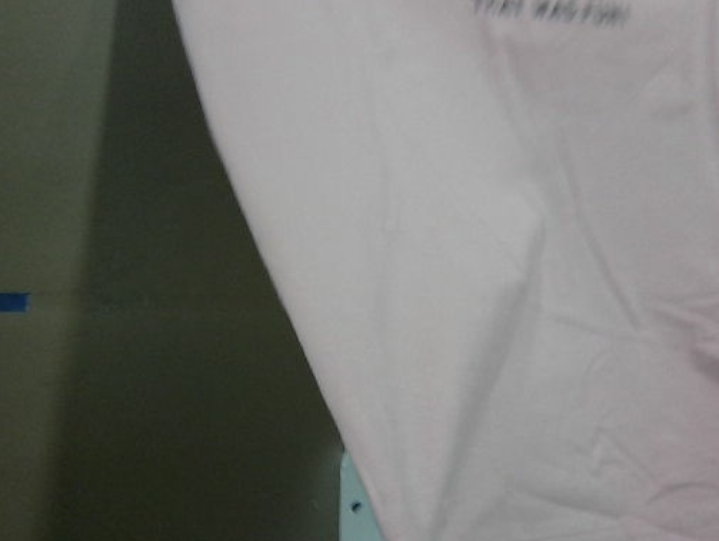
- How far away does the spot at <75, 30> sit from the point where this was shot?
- ~34.8 cm
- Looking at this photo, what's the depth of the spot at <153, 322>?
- ~36.5 cm
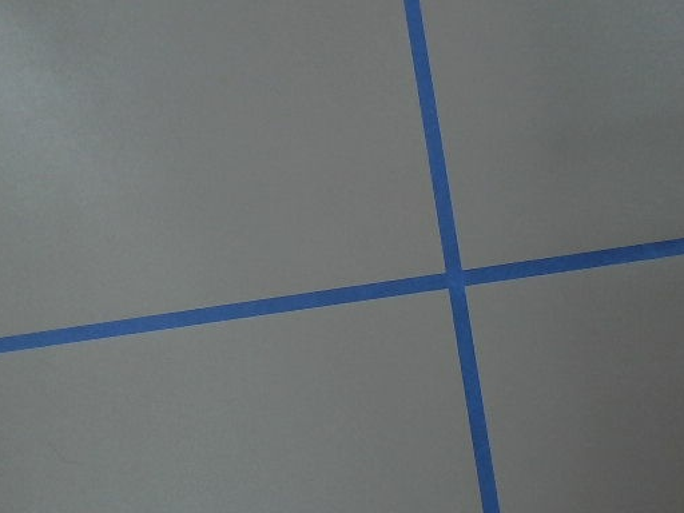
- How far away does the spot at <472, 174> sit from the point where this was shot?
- ~39.2 cm
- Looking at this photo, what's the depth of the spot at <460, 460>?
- ~38.3 cm
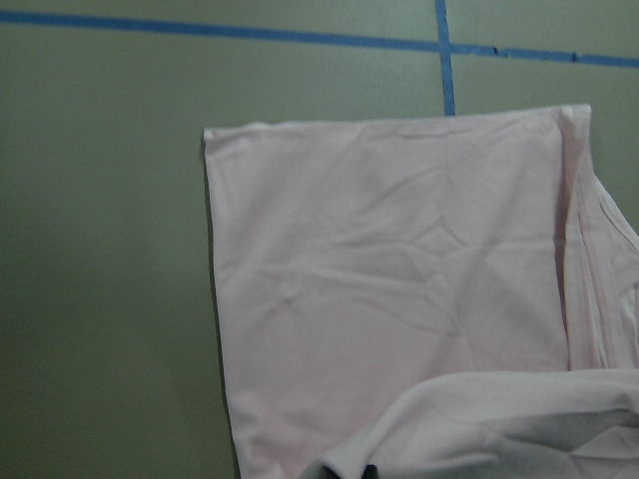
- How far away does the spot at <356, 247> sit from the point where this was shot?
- ~36.1 cm
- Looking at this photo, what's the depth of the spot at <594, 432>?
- ~32.3 cm
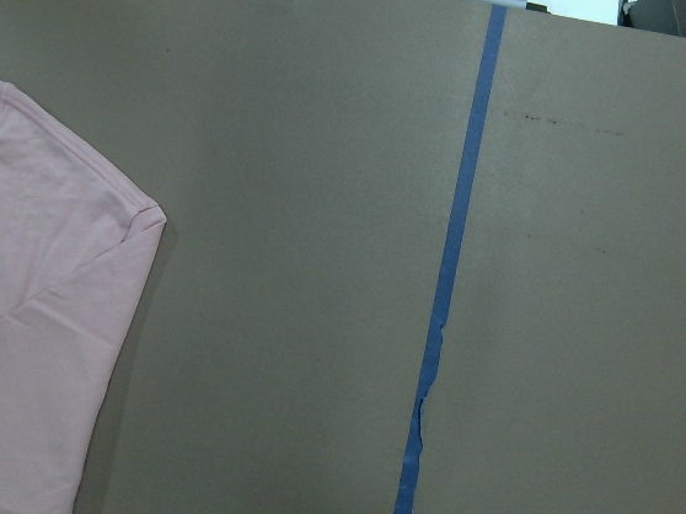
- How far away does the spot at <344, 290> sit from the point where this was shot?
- ~35.5 cm
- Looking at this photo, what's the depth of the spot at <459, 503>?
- ~32.9 cm
